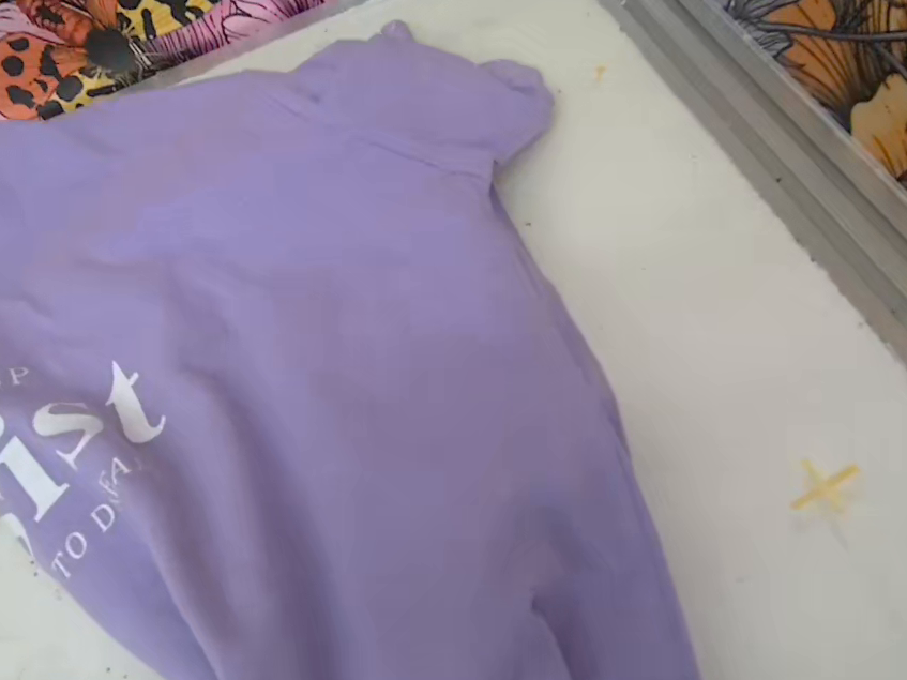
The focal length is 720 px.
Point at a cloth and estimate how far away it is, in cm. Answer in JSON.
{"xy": [271, 386], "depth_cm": 25.5}
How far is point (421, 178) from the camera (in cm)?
28.9
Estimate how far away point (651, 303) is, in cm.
26.9
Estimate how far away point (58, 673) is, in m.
0.248
